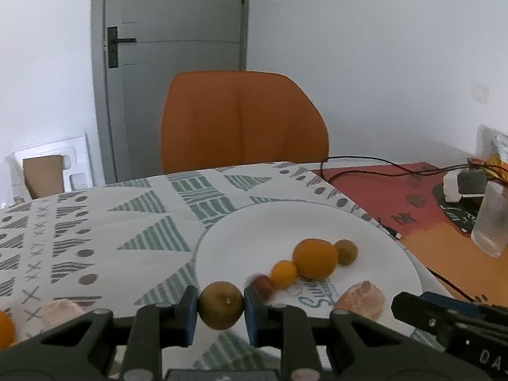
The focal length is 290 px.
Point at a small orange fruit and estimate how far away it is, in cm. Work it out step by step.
Position in the image: (283, 274)
Endpoints: (271, 280), (296, 268)
Apparent size = √((296 − 271)² + (280 − 268)²) = 28 px
True size ≈ 2.5 cm
Depth = focal length × true size ÷ apparent size = 290 × 2.5 ÷ 28 = 25.9 cm
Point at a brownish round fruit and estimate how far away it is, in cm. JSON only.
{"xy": [220, 305], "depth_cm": 12.8}
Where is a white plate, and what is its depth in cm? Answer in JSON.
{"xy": [256, 236], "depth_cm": 29.2}
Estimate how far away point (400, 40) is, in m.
0.623
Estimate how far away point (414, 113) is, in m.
0.681
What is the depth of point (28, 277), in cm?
24.6
